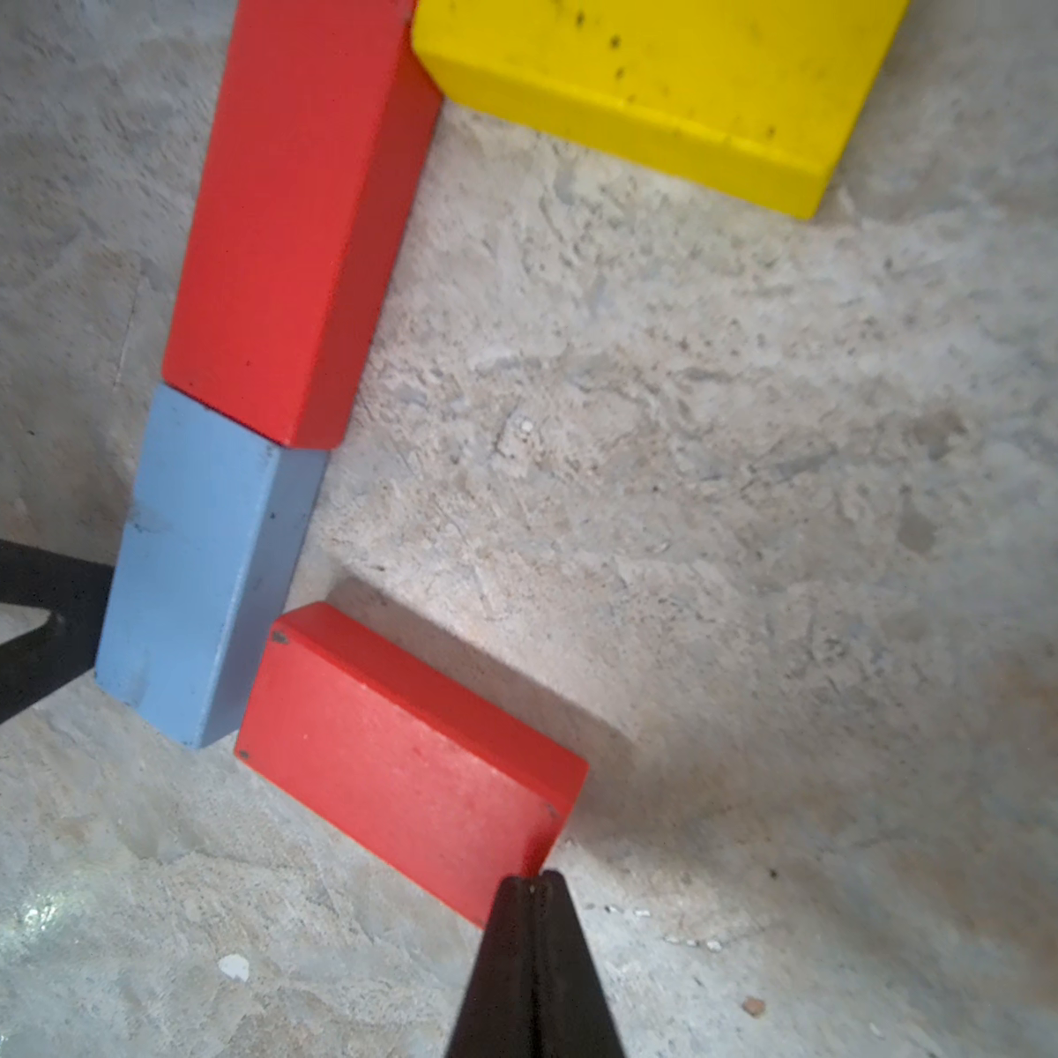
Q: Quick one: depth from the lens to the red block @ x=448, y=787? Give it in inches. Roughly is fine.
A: 4 inches.
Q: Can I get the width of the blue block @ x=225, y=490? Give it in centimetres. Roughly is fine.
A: 3 centimetres.
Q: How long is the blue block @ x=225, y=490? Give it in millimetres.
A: 60 millimetres.
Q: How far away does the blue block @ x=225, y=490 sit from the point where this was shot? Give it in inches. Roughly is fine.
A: 4 inches.
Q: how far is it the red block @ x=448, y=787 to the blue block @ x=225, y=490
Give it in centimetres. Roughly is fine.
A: 6 centimetres.
